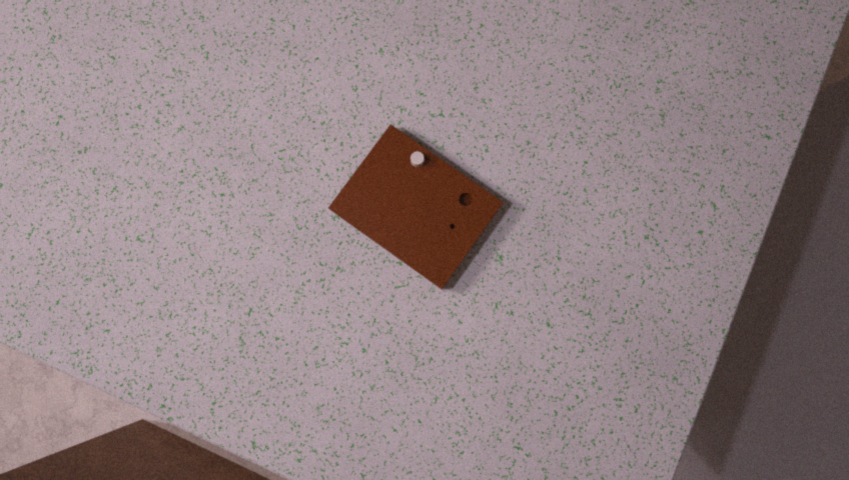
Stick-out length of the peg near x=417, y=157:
0.8 cm
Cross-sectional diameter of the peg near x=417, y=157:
0.9 cm
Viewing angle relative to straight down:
7 degrees
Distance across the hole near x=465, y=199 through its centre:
1.0 cm
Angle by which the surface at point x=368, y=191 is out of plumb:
90 degrees
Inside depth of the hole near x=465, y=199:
0.7 cm
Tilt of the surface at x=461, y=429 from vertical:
90 degrees
